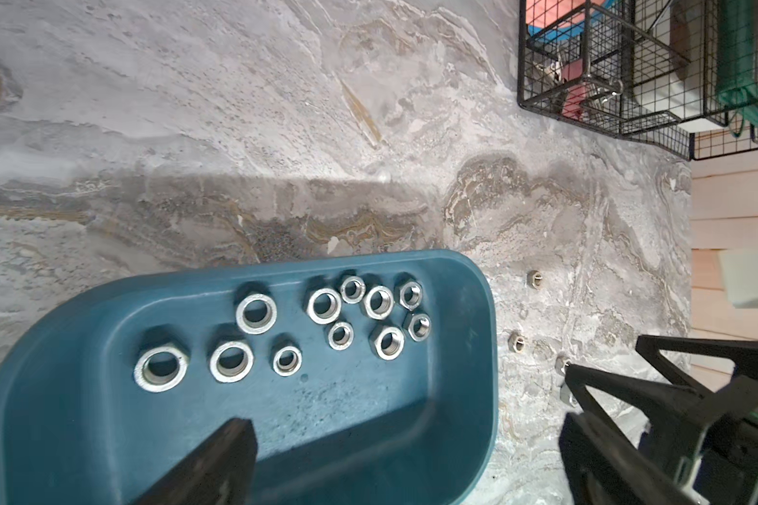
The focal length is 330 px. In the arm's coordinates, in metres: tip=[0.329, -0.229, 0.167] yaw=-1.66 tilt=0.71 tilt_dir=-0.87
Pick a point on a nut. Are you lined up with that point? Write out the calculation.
Nut: pixel (156, 379)
Where the gripper would land if lowered straight down: (296, 322)
Gap right in the picture ≈ -0.076 m
Gap up in the picture ≈ -0.021 m
Picture right, in the arm's axes = (cos(yaw), sin(yaw)) = (cos(-1.66), sin(-1.66)) = (-0.089, -0.996)
Picture up, in the arm's axes = (-sin(yaw), cos(yaw)) = (0.996, -0.089)
Move = gap right * picture right + gap up * picture up = -0.076 * (-0.089, -0.996) + (-0.021) * (0.996, -0.089) = (-0.014, 0.078) m
New position = tip + move = (0.329, -0.229) + (-0.014, 0.078) = (0.315, -0.151) m
Length of the move = sqrt((-0.014)^2 + 0.078^2) = 0.079 m
Lined up (within 0.02 m)? 0.079 >= 0.02, so no
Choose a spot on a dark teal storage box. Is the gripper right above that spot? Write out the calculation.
Dark teal storage box: pixel (376, 433)
Where the gripper would land if lowered straight down: (296, 322)
Gap right in the picture ≈ 0.061 m
Gap up in the picture ≈ -0.089 m
Picture right, in the arm's axes = (cos(yaw), sin(yaw)) = (cos(-1.66), sin(-1.66)) = (-0.089, -0.996)
Picture up, in the arm's axes = (-sin(yaw), cos(yaw)) = (0.996, -0.089)
Move = gap right * picture right + gap up * picture up = 0.061 * (-0.089, -0.996) + (-0.089) * (0.996, -0.089) = (-0.094, -0.053) m
New position = tip + move = (0.329, -0.229) + (-0.094, -0.053) = (0.235, -0.282) m
Length of the move = sqrt((-0.094)^2 + (-0.053)^2) = 0.108 m
Lined up (within 0.02 m)? 0.108 >= 0.02, so no
